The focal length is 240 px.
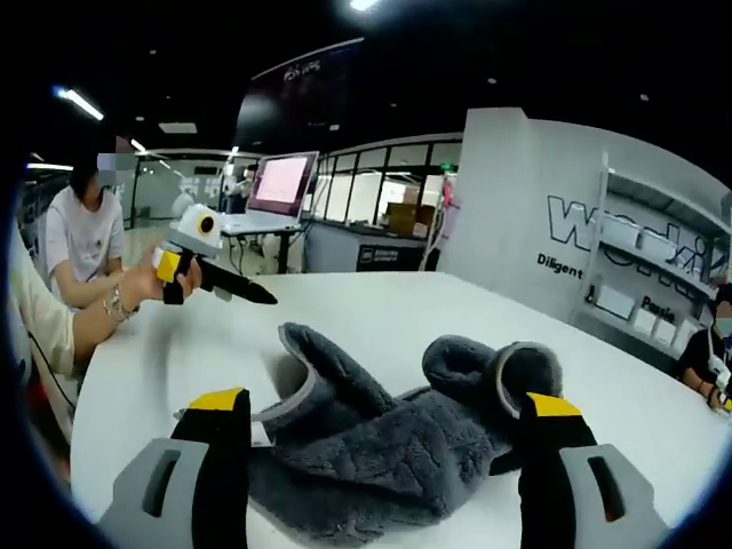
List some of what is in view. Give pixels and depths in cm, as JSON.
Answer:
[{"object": "laptop", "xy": [281, 183], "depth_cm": 73.8}, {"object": "towel", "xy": [389, 440], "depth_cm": 13.3}, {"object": "table", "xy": [379, 303], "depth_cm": 57.5}]

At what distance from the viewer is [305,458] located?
0.135m

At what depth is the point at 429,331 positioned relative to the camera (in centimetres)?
47.7

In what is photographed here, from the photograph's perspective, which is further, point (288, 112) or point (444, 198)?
point (444, 198)

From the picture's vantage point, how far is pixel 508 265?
2.284 meters

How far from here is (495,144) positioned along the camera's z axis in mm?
2132

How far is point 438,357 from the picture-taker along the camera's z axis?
20.5 cm

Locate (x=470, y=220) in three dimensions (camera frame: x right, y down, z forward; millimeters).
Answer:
(1010, -726, 2482)

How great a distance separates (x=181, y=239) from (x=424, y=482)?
35.6 cm

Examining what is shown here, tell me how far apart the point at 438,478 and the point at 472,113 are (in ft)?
10.532

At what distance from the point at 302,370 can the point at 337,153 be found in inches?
231.64

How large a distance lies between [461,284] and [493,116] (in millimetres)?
2443

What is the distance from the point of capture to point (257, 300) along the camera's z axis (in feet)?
0.978

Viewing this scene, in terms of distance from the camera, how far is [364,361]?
0.340 metres

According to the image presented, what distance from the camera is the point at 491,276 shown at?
241.7 centimetres

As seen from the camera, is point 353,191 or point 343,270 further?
point 353,191

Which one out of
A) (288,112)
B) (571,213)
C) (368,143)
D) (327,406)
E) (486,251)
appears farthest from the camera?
(368,143)

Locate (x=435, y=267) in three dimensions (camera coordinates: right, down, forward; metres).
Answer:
(0.668, -0.224, 2.844)
